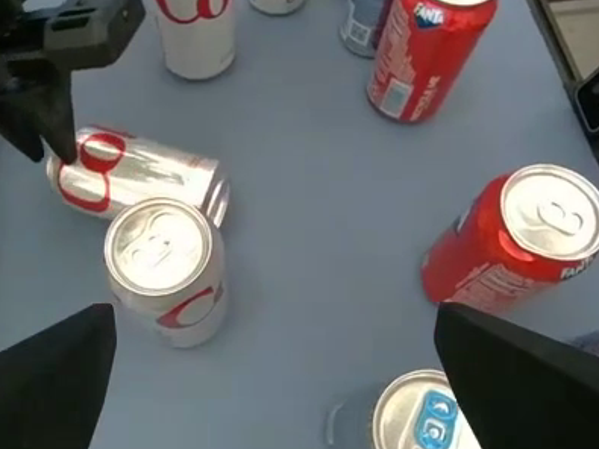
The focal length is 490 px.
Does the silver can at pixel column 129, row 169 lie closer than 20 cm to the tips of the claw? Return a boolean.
false
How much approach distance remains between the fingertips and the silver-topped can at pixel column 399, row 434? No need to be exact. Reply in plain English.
6 cm from the fingertips.
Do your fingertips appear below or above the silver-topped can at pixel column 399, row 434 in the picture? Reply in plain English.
The fingertips appear above the silver-topped can at pixel column 399, row 434 in the picture.
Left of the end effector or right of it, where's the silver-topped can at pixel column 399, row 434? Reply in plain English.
I'd say right.
